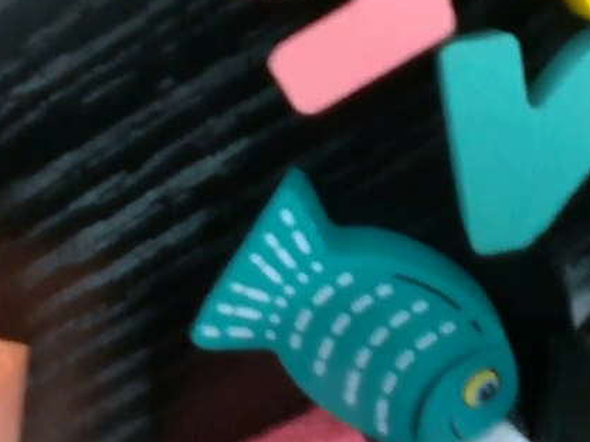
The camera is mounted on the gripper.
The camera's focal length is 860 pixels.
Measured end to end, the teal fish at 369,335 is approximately 4cm.
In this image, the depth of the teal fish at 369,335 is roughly 10cm.
